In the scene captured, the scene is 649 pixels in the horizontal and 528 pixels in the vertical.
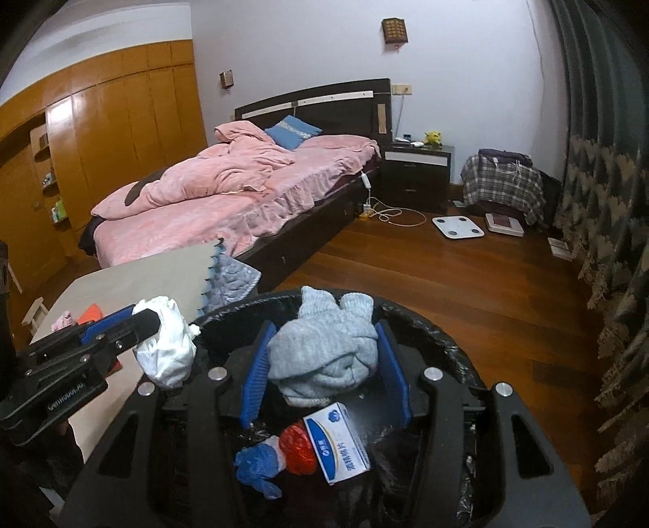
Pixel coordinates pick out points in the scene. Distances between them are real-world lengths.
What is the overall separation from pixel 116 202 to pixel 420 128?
233.2cm

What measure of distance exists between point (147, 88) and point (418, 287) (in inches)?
149.02

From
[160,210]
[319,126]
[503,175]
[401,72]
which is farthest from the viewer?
[319,126]

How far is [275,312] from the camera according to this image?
12.14 inches

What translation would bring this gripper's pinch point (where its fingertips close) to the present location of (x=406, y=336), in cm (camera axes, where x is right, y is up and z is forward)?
(8.6, -3.9, 12.3)

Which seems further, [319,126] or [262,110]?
[262,110]

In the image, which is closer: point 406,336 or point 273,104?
point 406,336

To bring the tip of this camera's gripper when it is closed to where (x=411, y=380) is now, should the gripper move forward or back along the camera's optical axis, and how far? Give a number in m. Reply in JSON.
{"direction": "back", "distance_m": 0.055}

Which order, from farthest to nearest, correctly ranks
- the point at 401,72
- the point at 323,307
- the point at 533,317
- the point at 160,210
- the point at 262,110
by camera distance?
the point at 262,110, the point at 401,72, the point at 160,210, the point at 533,317, the point at 323,307

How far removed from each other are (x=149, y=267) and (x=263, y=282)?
0.62m

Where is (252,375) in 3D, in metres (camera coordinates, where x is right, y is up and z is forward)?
(-0.026, -0.038, 0.078)

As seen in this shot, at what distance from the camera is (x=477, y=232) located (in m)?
1.36

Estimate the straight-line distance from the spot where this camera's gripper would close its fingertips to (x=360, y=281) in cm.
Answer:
103.2

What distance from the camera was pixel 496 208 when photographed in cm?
145.2

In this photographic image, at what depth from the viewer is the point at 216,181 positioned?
1.02 meters

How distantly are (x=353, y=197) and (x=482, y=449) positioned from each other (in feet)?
5.29

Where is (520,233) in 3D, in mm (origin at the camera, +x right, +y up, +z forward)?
(1291, 221, 1269)

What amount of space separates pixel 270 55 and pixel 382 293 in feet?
8.67

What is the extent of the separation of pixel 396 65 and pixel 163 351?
2236mm

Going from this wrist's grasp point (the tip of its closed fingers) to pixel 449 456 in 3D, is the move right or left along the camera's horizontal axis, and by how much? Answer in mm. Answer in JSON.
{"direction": "right", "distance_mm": 28}

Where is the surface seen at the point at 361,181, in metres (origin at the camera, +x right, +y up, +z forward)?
(0.242, 0.569, 1.595)

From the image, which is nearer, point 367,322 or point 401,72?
point 367,322

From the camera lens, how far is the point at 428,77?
1.39 metres

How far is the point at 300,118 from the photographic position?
2116 millimetres

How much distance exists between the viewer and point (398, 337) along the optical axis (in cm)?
25.9

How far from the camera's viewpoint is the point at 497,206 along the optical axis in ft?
4.72

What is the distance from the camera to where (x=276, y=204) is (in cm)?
107.8
